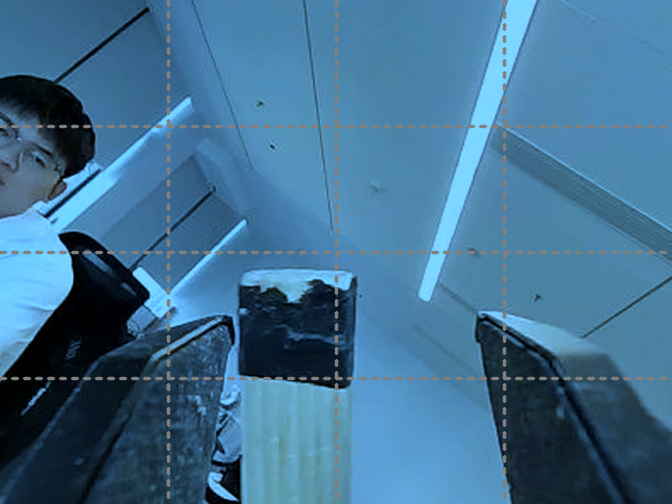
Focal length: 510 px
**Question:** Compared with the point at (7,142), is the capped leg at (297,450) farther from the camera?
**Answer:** No

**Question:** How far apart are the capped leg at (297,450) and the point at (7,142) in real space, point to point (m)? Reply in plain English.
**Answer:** The distance of the capped leg at (297,450) from the point at (7,142) is about 1.004 m.

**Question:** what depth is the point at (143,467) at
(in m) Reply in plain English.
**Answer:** The distance from the camera to the point at (143,467) is 0.064 m.

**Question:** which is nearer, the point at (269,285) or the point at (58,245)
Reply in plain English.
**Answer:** When the point at (269,285) and the point at (58,245) are compared by distance to the camera, the closer is the point at (269,285).

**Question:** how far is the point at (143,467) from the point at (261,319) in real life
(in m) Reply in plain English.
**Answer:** In the real scene, the point at (261,319) and the point at (143,467) are separated by 0.046 m, point to point.

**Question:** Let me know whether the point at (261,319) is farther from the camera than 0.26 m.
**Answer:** No

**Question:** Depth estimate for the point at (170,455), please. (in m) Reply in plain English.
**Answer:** From the lens, the point at (170,455) is about 0.073 m away.

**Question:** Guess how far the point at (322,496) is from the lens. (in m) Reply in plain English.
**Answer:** Seen from the camera, the point at (322,496) lies at a depth of 0.104 m.

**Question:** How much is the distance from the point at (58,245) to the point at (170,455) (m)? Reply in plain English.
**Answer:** The point at (58,245) and the point at (170,455) sit about 1.089 m from each other.

